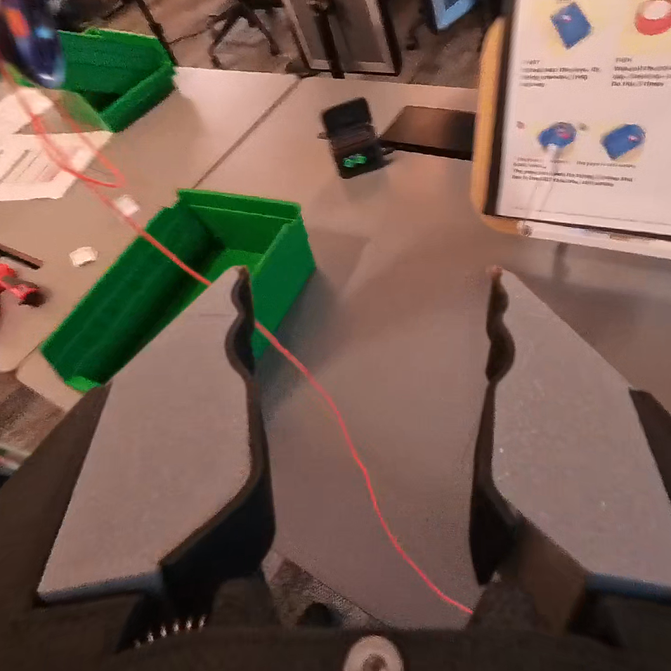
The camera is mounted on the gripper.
The point at x=146, y=13 appears at a camera distance of 195.2 centimeters.
Between the point at x=654, y=464 and the point at x=481, y=23, the greater distance from the camera belongs to the point at x=481, y=23.
The point at x=654, y=464 and the point at x=481, y=23 are 293.2 centimeters apart.
